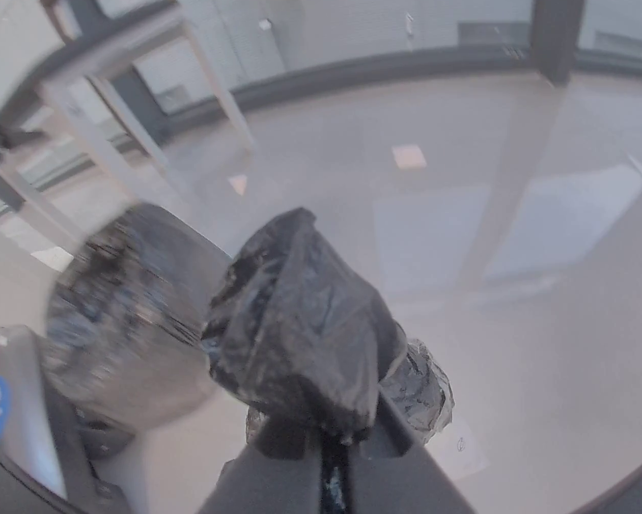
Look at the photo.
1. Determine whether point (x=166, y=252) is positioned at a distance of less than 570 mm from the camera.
Yep.
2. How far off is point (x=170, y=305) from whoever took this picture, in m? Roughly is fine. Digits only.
0.24
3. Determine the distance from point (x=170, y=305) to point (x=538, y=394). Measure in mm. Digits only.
464
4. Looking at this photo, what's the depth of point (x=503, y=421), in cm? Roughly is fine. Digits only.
28
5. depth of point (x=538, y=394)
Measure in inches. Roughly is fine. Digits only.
11
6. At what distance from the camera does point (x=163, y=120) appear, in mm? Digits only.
850
